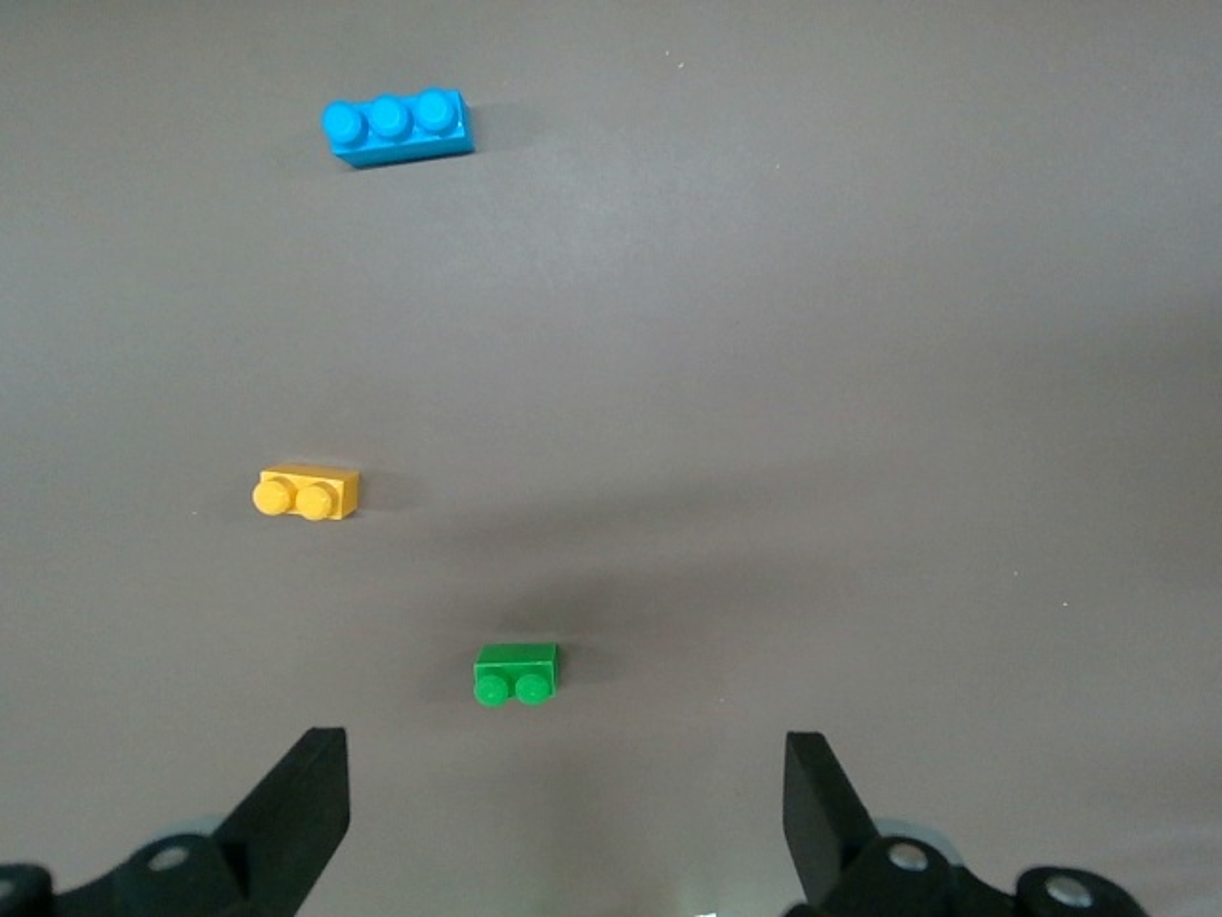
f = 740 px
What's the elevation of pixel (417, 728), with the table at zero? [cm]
0.0
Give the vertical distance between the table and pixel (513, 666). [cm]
3.3
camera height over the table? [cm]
58.4
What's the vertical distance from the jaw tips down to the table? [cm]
43.3
